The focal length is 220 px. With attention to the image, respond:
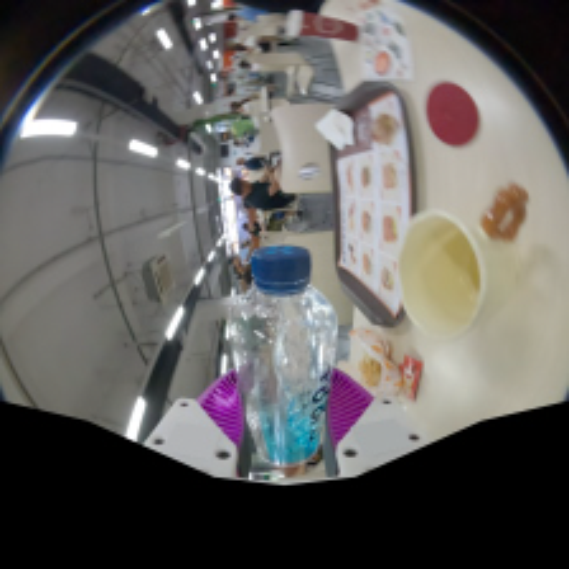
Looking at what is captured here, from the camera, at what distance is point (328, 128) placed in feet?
1.28

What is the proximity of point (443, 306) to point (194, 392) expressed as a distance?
660.6 cm

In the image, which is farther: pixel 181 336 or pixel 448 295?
pixel 181 336

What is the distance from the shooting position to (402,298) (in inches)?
6.57

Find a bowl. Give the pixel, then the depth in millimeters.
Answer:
(445, 273), 165 millimeters

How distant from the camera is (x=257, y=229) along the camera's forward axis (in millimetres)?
4474

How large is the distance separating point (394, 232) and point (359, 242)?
5.13 inches

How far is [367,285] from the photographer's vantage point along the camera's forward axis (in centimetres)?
43.5

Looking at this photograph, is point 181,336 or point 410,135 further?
point 181,336

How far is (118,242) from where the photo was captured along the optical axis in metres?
3.03

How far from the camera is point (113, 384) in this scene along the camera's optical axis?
2293 mm

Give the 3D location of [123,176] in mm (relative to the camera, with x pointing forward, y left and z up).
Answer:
(2990, 3138, 2059)

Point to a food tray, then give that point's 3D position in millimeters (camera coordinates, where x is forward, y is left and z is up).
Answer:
(377, 191), at (329, -154, 154)

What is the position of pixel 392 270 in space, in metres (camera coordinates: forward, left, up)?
(0.331, -0.172, 0.021)

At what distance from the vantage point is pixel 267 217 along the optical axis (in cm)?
395.8

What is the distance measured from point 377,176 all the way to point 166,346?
14.520ft

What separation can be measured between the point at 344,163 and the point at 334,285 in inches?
16.96

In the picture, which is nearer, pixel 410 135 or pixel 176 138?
pixel 410 135

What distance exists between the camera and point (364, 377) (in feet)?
1.30
